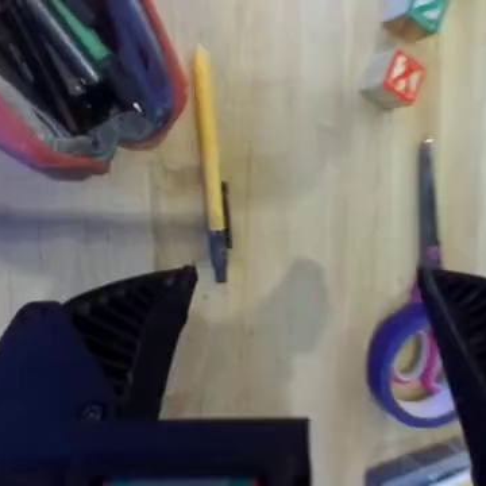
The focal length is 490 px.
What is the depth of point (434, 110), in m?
0.40
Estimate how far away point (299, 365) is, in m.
0.36
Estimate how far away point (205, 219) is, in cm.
32.0
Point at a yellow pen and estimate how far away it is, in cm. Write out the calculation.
Location: (205, 105)
Edge pixels: (199, 46), (223, 281)
Apparent size = sqrt((223 - 199)**2 + (281 - 46)**2) = 236 px
Physical size ~ 14.8 cm
Distance from the camera = focal length * physical size / apparent size = 490 * 14.8 / 236 = 30.7 cm
